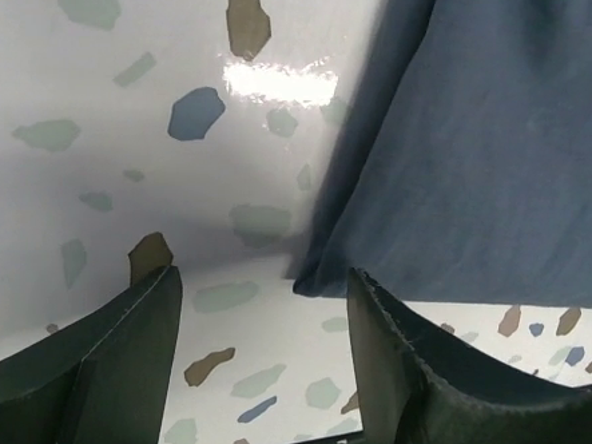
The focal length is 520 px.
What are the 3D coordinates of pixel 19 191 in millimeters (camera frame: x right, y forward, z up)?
(-66, 123, 7)

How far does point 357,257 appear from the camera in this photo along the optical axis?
172mm

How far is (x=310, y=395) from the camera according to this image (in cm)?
20.4

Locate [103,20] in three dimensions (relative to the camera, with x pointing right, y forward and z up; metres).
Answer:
(-0.042, 0.110, 0.044)

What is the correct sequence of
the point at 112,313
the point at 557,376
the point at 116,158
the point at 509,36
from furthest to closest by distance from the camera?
the point at 557,376 → the point at 509,36 → the point at 116,158 → the point at 112,313

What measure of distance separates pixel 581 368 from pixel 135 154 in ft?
0.861

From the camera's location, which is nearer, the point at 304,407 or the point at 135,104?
the point at 135,104

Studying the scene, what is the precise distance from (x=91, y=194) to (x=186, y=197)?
24 mm

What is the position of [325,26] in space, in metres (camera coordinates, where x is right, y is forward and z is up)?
(0.007, 0.130, 0.050)

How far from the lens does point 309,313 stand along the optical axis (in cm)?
18.1

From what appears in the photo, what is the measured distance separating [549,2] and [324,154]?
8.2cm

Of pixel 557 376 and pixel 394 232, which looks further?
pixel 557 376

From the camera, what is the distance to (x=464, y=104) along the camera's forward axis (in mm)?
159

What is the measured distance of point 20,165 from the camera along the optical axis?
11.9 centimetres

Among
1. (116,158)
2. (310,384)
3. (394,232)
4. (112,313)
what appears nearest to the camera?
(112,313)

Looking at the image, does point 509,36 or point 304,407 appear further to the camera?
point 304,407

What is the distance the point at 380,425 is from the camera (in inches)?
3.84

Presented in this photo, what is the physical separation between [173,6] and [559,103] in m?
0.132

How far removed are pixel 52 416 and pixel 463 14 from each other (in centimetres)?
13.5

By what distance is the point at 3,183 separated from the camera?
0.120 m

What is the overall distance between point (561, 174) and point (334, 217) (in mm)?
94

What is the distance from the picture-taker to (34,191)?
0.407 ft

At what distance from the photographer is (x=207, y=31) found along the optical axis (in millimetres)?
120
